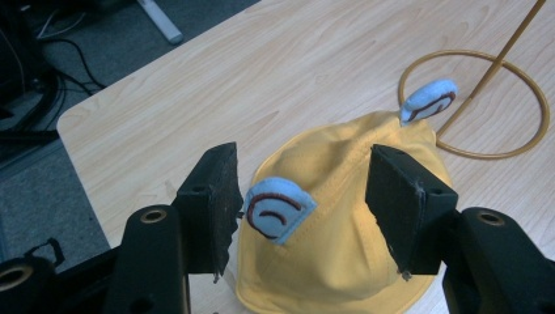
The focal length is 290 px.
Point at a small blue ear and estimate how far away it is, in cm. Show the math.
Position in the image: (432, 98)
Edges: (399, 115), (456, 87)
Size in the image = √((456 - 399)² + (115 - 87)²) = 64 px
Physical size ≈ 3.8 cm
Depth = focal length × physical size / size in the image = 290 × 3.8 / 64 = 17.2 cm
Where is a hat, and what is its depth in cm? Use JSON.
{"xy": [318, 267], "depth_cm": 17.7}
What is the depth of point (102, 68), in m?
1.316
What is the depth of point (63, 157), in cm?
110.1
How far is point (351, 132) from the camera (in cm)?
23.8
